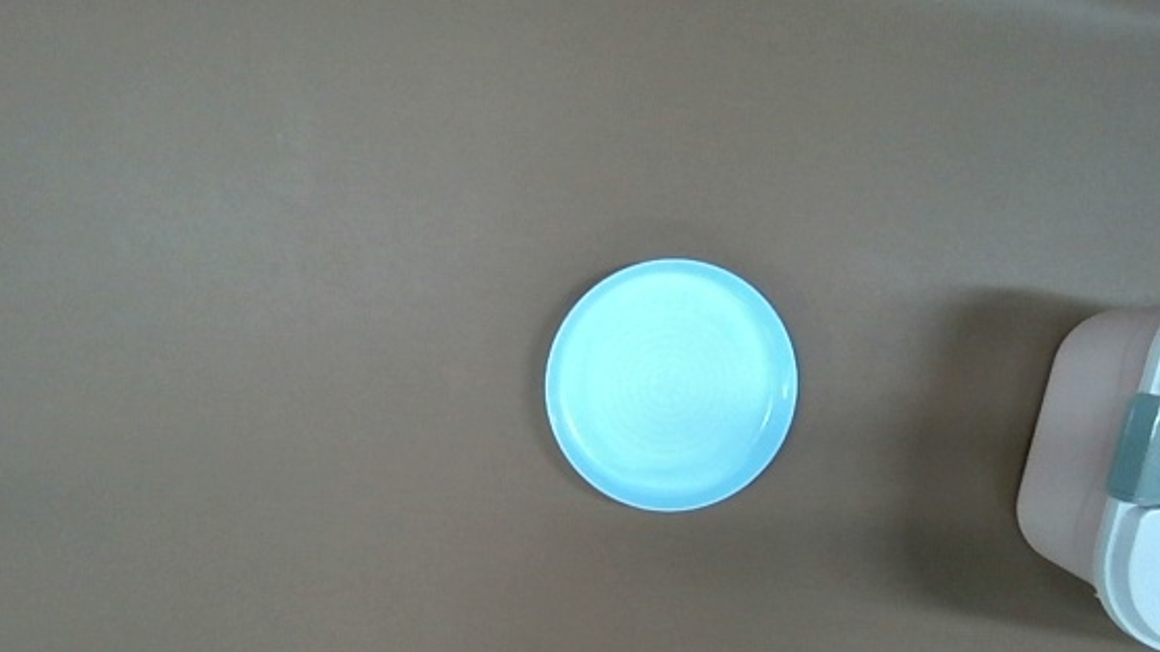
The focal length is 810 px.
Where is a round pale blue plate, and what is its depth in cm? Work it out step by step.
Position in the image: (673, 380)
Edges: (671, 259), (671, 511)
Apparent size = 511 - 259 = 252 px
Real size ≈ 18.6 cm
Depth = focal length * real size / apparent size = 810 * 18.6 / 252 = 59.8 cm
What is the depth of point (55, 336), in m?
0.589
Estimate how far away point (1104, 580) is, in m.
0.488
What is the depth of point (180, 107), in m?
0.573
